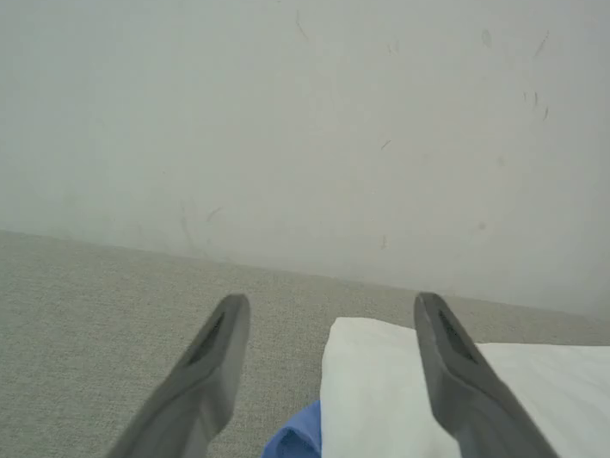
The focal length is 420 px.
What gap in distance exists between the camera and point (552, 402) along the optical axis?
0.268m

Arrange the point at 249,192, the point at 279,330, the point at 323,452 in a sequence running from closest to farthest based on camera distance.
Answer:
the point at 323,452, the point at 279,330, the point at 249,192

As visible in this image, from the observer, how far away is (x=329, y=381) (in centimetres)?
23.2

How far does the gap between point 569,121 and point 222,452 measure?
19.78 inches

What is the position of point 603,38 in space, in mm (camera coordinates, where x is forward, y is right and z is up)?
(433, 326, 210)

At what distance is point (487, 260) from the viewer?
0.569 meters

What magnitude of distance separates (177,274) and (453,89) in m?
0.356

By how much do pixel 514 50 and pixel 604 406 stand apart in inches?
14.51

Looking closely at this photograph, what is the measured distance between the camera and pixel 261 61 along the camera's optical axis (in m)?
0.479

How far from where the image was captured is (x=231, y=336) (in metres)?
0.088

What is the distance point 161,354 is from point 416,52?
0.392m

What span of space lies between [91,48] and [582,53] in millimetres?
540

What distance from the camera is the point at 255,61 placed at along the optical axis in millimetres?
479

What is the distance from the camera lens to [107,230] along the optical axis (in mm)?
593

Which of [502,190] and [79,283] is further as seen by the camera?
[502,190]

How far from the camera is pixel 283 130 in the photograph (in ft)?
1.681

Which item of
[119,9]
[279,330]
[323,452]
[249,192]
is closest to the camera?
[323,452]

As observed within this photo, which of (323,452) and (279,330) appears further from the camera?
(279,330)

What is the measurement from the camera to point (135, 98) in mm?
510

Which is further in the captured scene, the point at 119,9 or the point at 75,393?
the point at 119,9

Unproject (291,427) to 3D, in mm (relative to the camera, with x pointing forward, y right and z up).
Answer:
(188, -6, -89)

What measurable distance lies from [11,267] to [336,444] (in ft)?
1.054

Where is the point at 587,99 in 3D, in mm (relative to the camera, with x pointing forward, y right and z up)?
(463, 327, 151)
